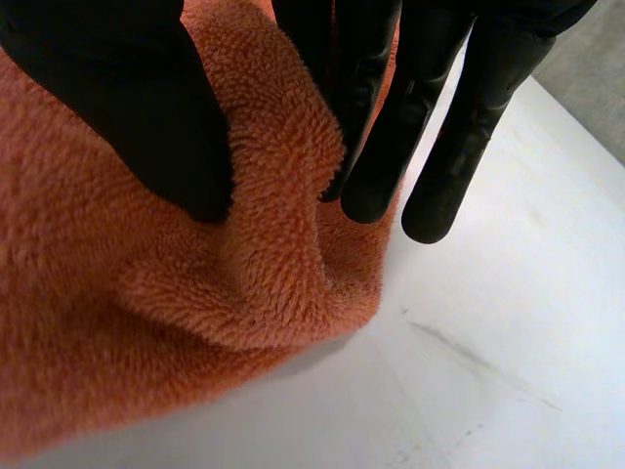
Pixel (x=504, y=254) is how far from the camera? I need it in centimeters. 22.7 centimeters.
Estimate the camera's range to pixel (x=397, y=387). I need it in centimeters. 14.1 centimeters.
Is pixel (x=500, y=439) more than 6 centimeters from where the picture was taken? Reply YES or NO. YES.
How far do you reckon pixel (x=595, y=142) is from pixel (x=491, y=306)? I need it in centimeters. 44.8 centimeters.
